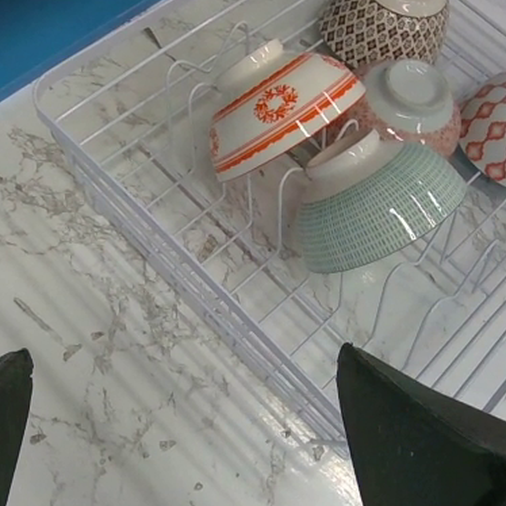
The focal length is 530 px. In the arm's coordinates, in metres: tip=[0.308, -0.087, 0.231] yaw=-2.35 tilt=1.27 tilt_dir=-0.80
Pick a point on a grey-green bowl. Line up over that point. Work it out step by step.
Grey-green bowl: pixel (382, 206)
Spot straight below the gripper: (166, 449)
Error right in the image: about 0.117 m
Error up in the image: about 0.122 m
Image right, in the arm's axes = (cos(yaw), sin(yaw)) = (cos(-2.35), sin(-2.35)) = (-0.703, -0.711)
Image up, in the arm's axes = (-sin(yaw), cos(yaw)) = (0.711, -0.703)
Move = error right * image right + error up * image up = 0.117 * (-0.703, -0.711) + 0.122 * (0.711, -0.703) = (0.004, -0.169) m
New position = tip + move = (0.308, -0.087) + (0.004, -0.169) = (0.312, -0.256) m
Length of the move = sqrt(0.004^2 + (-0.169)^2) = 0.169 m
Lined up to begin with (within 0.02 m)? 0.169 >= 0.02, so no
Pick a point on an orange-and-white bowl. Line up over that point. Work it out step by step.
Orange-and-white bowl: pixel (280, 111)
Spot straight below the gripper: (166, 449)
Error right in the image: about 0.061 m
Error up in the image: about 0.180 m
Image right, in the arm's axes = (cos(yaw), sin(yaw)) = (cos(-2.35), sin(-2.35)) = (-0.703, -0.711)
Image up, in the arm's axes = (-sin(yaw), cos(yaw)) = (0.711, -0.703)
Move = error right * image right + error up * image up = 0.061 * (-0.703, -0.711) + 0.180 * (0.711, -0.703) = (0.085, -0.170) m
New position = tip + move = (0.308, -0.087) + (0.085, -0.170) = (0.393, -0.257) m
Length of the move = sqrt(0.085^2 + (-0.170)^2) = 0.190 m
Lined up to begin with (within 0.02 m)? 0.190 >= 0.02, so no
